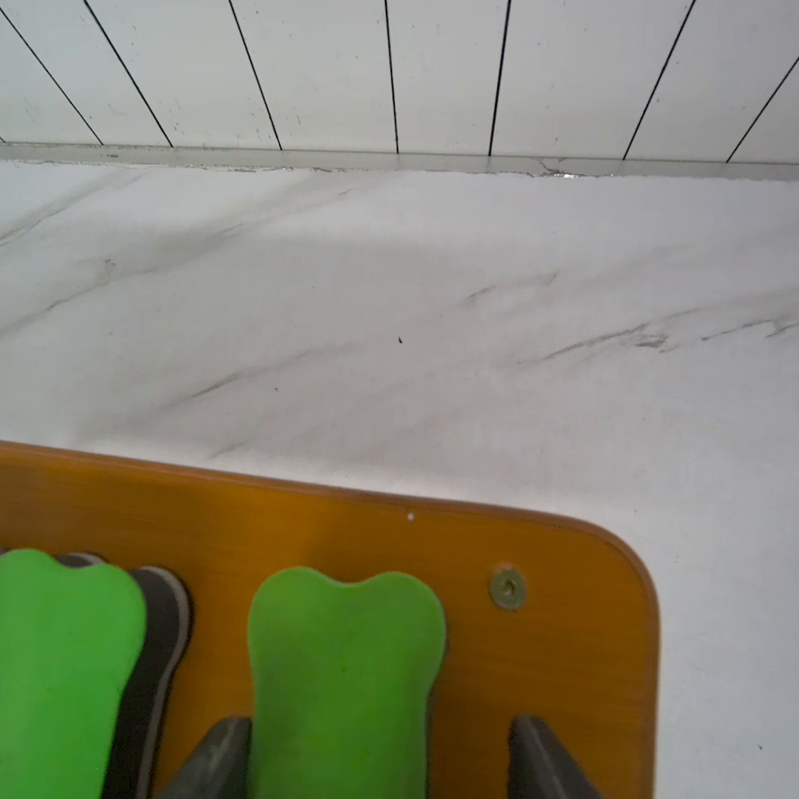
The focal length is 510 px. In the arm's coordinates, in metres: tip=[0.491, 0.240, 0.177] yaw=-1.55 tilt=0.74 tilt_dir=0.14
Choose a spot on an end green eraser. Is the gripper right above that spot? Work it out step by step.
End green eraser: pixel (343, 679)
Where the gripper would land: (383, 746)
Offset right in the image: about -0.007 m
Offset up in the image: about 0.012 m
Image right, in the arm's axes = (cos(yaw), sin(yaw)) = (cos(-1.55), sin(-1.55)) = (0.021, -1.000)
Image up, in the arm's axes = (-sin(yaw), cos(yaw)) = (1.000, 0.021)
Move = offset right * image right + offset up * image up = -0.007 * (0.021, -1.000) + 0.012 * (1.000, 0.021) = (0.012, 0.007) m
Target = tip + move = (0.491, 0.240) + (0.012, 0.007) = (0.503, 0.247) m
Distance to move = sqrt(0.012^2 + 0.007^2) = 0.014 m
Lined up (within 0.02 m)? 0.014 < 0.02, so yes
